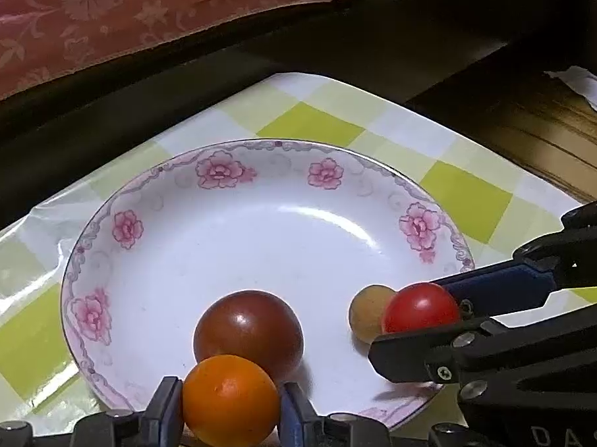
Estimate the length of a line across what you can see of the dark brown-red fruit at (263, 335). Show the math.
Actual size: about 4.0 cm
Opposite edges: (200, 319), (302, 345)
Apparent size = sqrt((302 - 200)^2 + (345 - 319)^2) = 105 px
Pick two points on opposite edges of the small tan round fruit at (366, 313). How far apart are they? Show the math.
Actual size: about 2.4 cm
Opposite edges: (358, 339), (377, 284)
Apparent size = sqrt((377 - 358)^2 + (339 - 284)^2) = 58 px
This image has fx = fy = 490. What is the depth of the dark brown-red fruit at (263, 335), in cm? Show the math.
Depth = focal length * actual size / apparent size = 490 * 4.0 / 105 = 18.7 cm
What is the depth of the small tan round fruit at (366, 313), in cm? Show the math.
Depth = focal length * actual size / apparent size = 490 * 2.4 / 58 = 20.3 cm
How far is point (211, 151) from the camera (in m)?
0.265
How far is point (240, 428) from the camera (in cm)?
13.5
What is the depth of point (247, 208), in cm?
26.5
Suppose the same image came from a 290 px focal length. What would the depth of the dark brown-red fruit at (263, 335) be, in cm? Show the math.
Depth = focal length * actual size / apparent size = 290 * 4.0 / 105 = 11.0 cm
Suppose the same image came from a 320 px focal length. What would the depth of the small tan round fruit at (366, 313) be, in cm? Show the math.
Depth = focal length * actual size / apparent size = 320 * 2.4 / 58 = 13.2 cm
